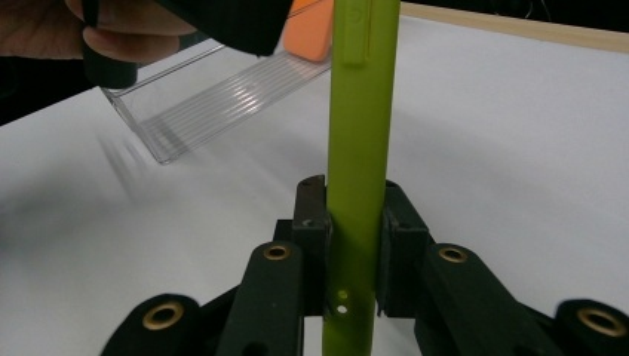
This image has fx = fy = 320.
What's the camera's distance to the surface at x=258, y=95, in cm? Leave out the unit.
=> 34.8
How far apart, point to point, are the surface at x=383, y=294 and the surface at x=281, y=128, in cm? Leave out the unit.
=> 23.6
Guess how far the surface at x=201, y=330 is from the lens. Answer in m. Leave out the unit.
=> 0.058
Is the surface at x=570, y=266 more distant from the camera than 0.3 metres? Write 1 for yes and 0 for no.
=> 0
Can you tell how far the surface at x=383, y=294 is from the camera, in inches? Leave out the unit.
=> 3.2
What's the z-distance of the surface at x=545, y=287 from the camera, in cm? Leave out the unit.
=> 16.1
